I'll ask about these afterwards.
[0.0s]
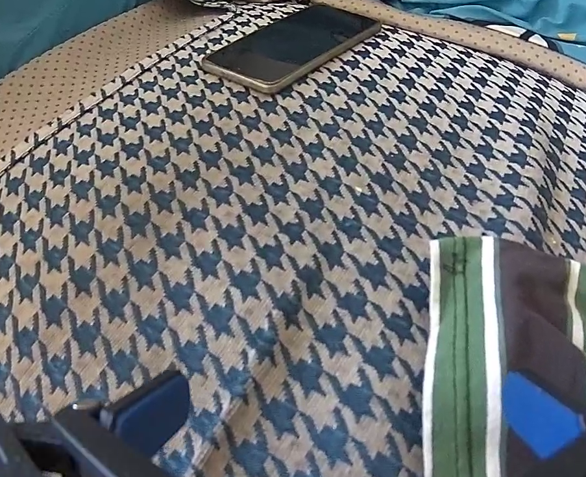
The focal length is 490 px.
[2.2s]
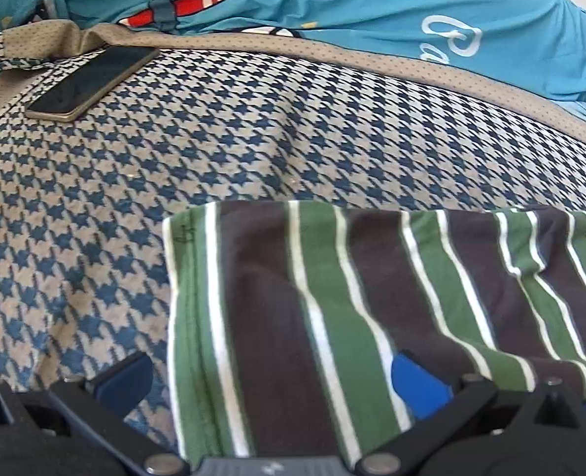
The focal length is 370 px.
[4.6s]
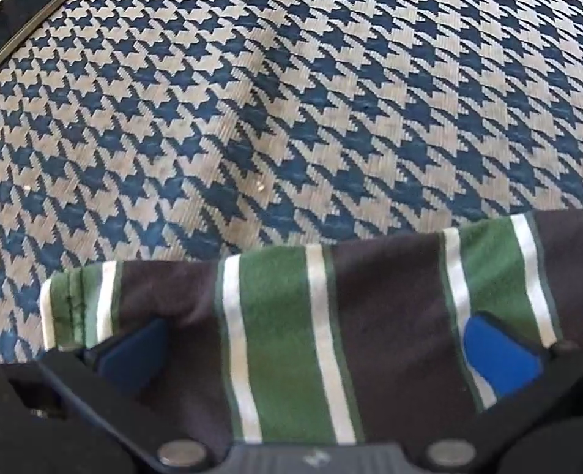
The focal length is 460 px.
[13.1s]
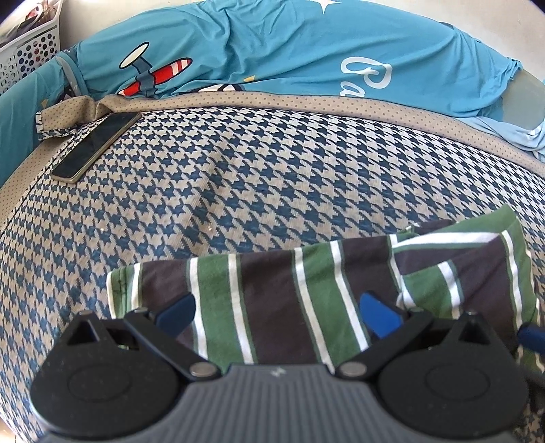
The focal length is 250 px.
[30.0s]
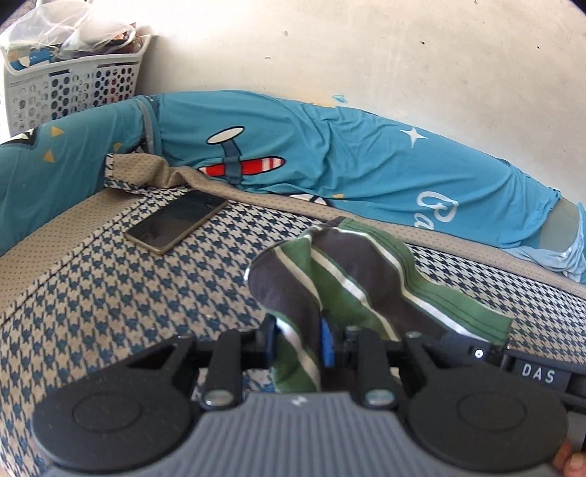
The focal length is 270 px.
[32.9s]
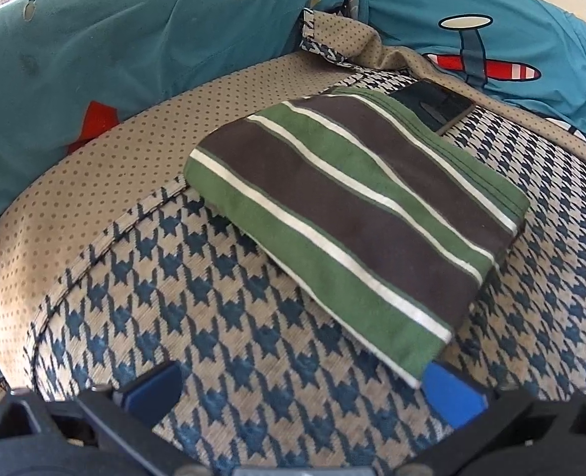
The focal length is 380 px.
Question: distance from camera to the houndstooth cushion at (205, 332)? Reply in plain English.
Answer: The houndstooth cushion at (205, 332) is at a depth of 190 mm.

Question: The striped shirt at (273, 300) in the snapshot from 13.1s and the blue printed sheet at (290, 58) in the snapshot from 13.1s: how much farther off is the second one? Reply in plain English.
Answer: Relative to the striped shirt at (273, 300) in the snapshot from 13.1s, the blue printed sheet at (290, 58) in the snapshot from 13.1s is further back by 132 mm.

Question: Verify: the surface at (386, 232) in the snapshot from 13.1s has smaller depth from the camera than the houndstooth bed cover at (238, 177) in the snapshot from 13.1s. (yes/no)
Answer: yes

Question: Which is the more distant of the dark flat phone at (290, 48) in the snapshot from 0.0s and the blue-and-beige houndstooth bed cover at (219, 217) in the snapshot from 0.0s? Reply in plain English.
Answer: Checking the dark flat phone at (290, 48) in the snapshot from 0.0s against the blue-and-beige houndstooth bed cover at (219, 217) in the snapshot from 0.0s, the farther from the camera turns out to be the dark flat phone.

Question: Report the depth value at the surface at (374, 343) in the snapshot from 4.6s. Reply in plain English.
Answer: The distance between the lens and the surface at (374, 343) in the snapshot from 4.6s is 143 mm.

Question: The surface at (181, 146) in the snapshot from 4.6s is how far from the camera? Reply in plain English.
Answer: The picture puts the surface at (181, 146) in the snapshot from 4.6s at a depth of 198 mm.

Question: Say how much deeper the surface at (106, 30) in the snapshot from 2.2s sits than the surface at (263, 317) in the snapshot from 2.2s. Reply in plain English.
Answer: Behind the surface at (263, 317) in the snapshot from 2.2s, at a greater camera distance, sits the surface at (106, 30) in the snapshot from 2.2s, by 213 mm.

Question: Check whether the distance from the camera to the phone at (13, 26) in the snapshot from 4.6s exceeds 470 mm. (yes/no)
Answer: no

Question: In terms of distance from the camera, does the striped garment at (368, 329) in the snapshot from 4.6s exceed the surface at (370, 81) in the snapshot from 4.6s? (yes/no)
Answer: no

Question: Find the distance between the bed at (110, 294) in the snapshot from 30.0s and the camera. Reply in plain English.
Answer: As far as I can tell, the bed at (110, 294) in the snapshot from 30.0s is 240 mm from the camera.

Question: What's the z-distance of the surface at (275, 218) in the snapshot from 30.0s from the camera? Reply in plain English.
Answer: The range from the camera to the surface at (275, 218) in the snapshot from 30.0s is 417 mm.

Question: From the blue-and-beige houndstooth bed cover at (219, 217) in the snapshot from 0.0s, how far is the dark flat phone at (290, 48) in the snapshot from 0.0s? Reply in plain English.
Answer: Measured point to point, the blue-and-beige houndstooth bed cover at (219, 217) in the snapshot from 0.0s and the dark flat phone at (290, 48) in the snapshot from 0.0s are 186 mm apart.

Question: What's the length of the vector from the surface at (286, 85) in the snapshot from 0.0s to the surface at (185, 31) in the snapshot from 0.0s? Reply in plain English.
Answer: The 3D distance between the surface at (286, 85) in the snapshot from 0.0s and the surface at (185, 31) in the snapshot from 0.0s comes to 147 mm.

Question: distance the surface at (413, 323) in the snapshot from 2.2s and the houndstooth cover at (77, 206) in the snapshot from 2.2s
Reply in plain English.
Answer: In the real scene, the surface at (413, 323) in the snapshot from 2.2s and the houndstooth cover at (77, 206) in the snapshot from 2.2s are separated by 233 mm, point to point.

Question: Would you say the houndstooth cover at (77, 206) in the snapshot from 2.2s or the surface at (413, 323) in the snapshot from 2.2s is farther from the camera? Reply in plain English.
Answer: Ranking the houndstooth cover at (77, 206) in the snapshot from 2.2s and the surface at (413, 323) in the snapshot from 2.2s by depth, the farther comes out as the houndstooth cover at (77, 206) in the snapshot from 2.2s.

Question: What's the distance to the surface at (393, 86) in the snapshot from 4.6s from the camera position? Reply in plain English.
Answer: The camera depth at the surface at (393, 86) in the snapshot from 4.6s is 207 mm.

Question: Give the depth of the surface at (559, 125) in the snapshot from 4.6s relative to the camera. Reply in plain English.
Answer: Looking through the camera, the surface at (559, 125) in the snapshot from 4.6s is about 186 mm away.

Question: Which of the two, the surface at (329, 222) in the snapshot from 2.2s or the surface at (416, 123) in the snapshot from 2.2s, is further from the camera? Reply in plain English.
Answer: Ranking the surface at (329, 222) in the snapshot from 2.2s and the surface at (416, 123) in the snapshot from 2.2s by depth, the farther comes out as the surface at (416, 123) in the snapshot from 2.2s.

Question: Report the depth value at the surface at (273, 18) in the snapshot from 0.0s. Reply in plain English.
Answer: Along the camera's viewing axis, the surface at (273, 18) in the snapshot from 0.0s is 436 mm out.

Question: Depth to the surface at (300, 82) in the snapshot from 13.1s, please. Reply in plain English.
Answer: As far as I can tell, the surface at (300, 82) in the snapshot from 13.1s is 319 mm from the camera.

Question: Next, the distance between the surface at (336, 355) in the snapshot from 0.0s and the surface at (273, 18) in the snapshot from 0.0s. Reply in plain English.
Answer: The direct distance between the surface at (336, 355) in the snapshot from 0.0s and the surface at (273, 18) in the snapshot from 0.0s works out to 350 mm.

